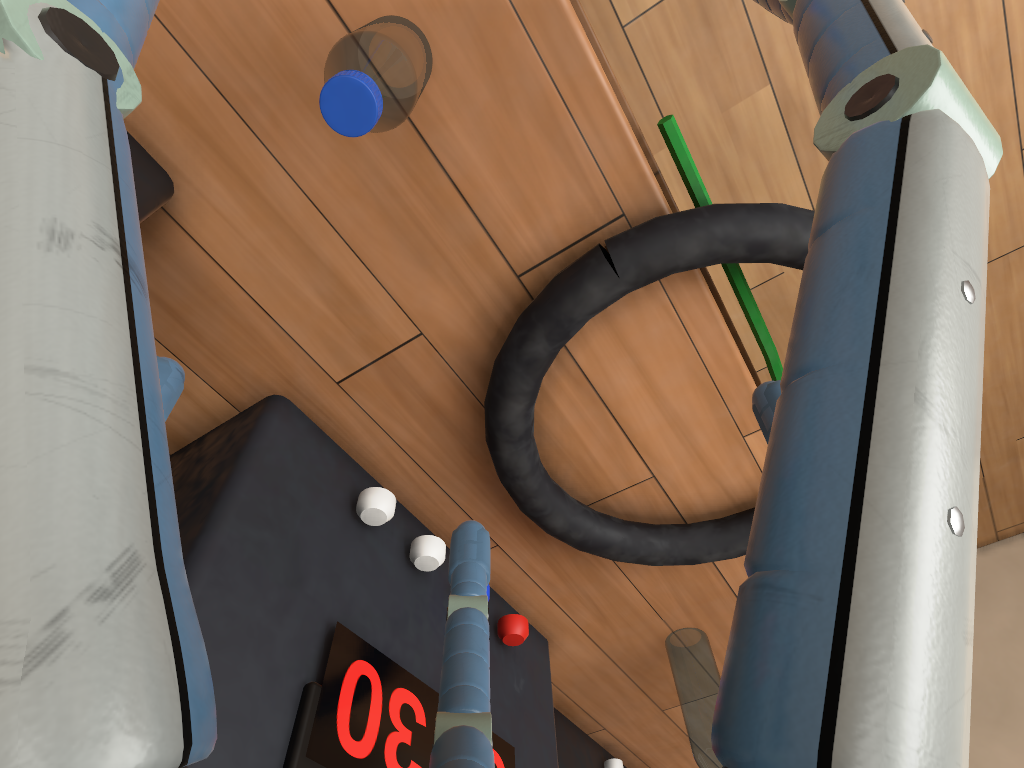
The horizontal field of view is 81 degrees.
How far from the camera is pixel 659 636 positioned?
985mm

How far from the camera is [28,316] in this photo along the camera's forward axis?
0.145 ft

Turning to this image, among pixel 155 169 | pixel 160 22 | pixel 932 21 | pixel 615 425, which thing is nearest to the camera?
pixel 160 22

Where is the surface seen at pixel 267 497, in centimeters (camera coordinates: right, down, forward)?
(-24.0, 11.1, 58.9)

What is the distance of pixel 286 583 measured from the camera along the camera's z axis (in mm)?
560

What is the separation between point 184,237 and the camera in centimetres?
57.4

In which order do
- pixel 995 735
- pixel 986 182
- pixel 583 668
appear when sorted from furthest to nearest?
pixel 995 735 → pixel 583 668 → pixel 986 182

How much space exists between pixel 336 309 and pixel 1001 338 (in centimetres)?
184.1

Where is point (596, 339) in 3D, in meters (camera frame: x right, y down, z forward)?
(0.092, -0.048, 0.653)

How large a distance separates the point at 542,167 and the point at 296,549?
434mm

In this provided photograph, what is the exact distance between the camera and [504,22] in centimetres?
47.9

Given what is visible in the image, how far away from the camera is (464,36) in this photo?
484mm

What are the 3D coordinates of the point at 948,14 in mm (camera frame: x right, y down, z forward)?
(872, -738, 1201)

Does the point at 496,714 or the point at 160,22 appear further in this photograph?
the point at 496,714

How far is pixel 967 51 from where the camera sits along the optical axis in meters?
1.240

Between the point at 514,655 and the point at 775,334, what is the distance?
3.815 ft

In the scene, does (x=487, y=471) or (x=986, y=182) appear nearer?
(x=986, y=182)

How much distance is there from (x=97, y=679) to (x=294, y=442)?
0.664 meters

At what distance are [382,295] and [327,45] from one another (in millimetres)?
225

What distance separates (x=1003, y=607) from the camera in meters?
2.003

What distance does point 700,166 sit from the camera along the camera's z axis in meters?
1.360

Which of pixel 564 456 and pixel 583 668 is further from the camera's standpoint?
pixel 583 668

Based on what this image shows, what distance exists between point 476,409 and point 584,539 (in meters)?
0.220
